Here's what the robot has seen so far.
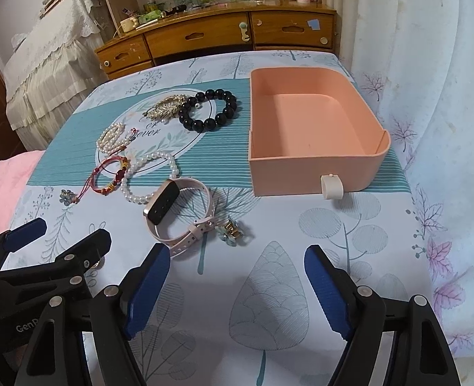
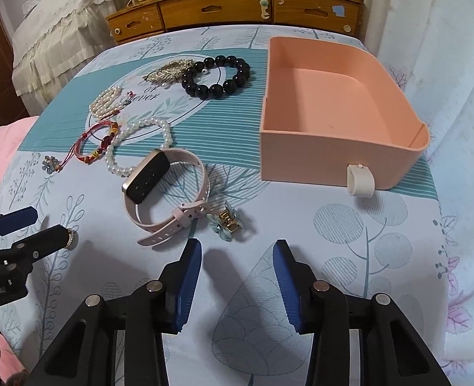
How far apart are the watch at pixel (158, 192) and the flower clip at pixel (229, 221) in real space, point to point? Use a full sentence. Going straight from the watch at pixel (158, 192) to the flower clip at pixel (229, 221) covers 66 mm.
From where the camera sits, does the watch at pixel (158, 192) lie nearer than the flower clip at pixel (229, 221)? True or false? false
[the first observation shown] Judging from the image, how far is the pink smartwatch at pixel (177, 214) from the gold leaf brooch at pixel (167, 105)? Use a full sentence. The estimated distance from the gold leaf brooch at pixel (167, 105) to the pink smartwatch at pixel (177, 214) is 213 mm.
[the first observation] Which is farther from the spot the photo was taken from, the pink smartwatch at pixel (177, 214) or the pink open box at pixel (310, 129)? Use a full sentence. Ranking the pink smartwatch at pixel (177, 214) and the pink open box at pixel (310, 129) by depth, the farther comes out as the pink open box.
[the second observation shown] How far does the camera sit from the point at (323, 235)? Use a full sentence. Along the camera's viewing axis, the point at (323, 235) is 131 mm out.
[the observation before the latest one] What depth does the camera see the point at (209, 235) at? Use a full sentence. The point at (209, 235) sits 182 mm from the camera.
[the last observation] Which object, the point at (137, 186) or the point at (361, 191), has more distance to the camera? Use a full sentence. Looking at the point at (137, 186) and the point at (361, 191), the one further back is the point at (137, 186).
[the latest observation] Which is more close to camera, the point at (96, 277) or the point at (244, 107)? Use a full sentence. Comparing the point at (96, 277) and the point at (244, 107), the smaller distance from the camera belongs to the point at (96, 277).
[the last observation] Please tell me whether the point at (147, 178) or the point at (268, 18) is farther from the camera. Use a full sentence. Between the point at (268, 18) and the point at (147, 178), the one that lies farther from the camera is the point at (268, 18).
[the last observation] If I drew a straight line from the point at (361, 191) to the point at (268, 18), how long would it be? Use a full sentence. As the crow flies, the point at (361, 191) to the point at (268, 18) is 871 mm.
